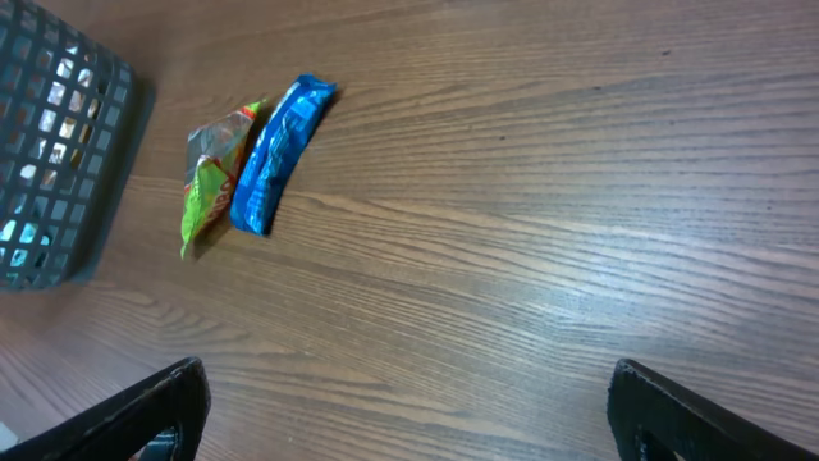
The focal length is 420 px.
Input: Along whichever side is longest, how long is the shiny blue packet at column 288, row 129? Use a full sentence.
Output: The maximum extent of the shiny blue packet at column 288, row 129 is roughly 7.4 inches.
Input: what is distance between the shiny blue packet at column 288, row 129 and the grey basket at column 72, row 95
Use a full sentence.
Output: The grey basket at column 72, row 95 lies at a distance from the shiny blue packet at column 288, row 129 of about 12.6 inches.
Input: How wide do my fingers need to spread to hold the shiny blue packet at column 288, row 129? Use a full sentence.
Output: The shiny blue packet at column 288, row 129 measures 1.9 inches across.
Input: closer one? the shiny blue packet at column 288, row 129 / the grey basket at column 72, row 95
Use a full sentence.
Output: Of the shiny blue packet at column 288, row 129 and the grey basket at column 72, row 95, the one in front from the camera's view is the shiny blue packet.
